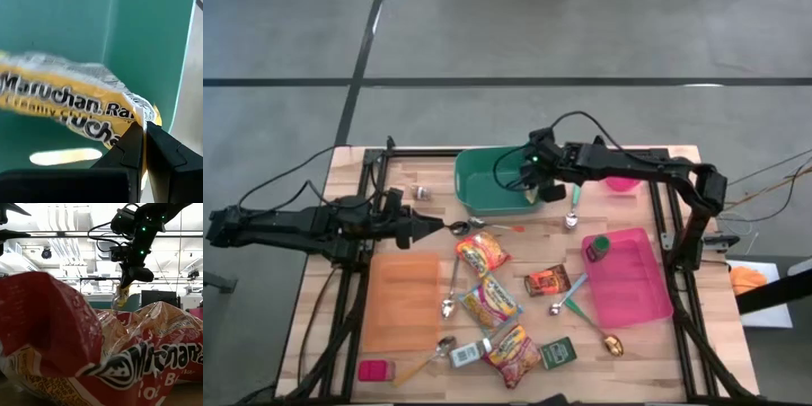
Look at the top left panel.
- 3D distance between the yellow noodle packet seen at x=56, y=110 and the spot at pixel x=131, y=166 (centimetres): 6
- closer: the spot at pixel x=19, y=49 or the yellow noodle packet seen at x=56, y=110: yellow noodle packet seen at x=56, y=110
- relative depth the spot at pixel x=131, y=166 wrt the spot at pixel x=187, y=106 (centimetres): -174
